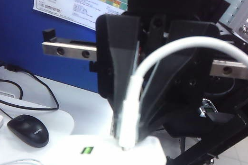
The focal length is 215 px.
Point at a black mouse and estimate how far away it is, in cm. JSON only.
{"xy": [28, 130], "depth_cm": 51.7}
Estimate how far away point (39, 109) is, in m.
0.577
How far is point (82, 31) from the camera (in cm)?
66.6
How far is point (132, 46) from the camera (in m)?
0.128
